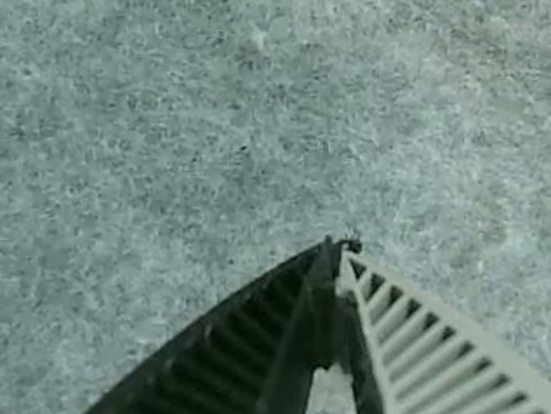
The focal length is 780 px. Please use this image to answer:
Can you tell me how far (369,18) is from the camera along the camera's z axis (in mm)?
192

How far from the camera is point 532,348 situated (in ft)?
0.565

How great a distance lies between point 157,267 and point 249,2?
69mm

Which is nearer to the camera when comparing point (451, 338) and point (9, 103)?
point (451, 338)

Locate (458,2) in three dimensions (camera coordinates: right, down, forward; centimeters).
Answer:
(4.6, -5.1, 19.1)

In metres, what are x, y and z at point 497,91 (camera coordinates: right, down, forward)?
(0.054, -0.028, 0.185)

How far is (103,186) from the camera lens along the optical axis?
189 millimetres

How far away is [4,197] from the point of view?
191 mm

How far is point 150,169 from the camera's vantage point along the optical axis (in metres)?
0.189

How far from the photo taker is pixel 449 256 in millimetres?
178

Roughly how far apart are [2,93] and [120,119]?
1.16 inches

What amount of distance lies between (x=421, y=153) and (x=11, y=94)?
0.327 ft

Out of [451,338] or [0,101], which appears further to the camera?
[0,101]

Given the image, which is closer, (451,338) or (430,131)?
(451,338)

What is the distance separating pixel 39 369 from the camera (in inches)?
7.15

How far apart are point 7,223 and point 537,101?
0.128m

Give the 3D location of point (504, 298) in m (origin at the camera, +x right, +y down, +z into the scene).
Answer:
(0.052, 0.021, 0.175)

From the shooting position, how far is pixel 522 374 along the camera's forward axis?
0.305ft

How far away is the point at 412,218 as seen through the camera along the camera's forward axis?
7.10 inches

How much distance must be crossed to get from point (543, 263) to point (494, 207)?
0.017m
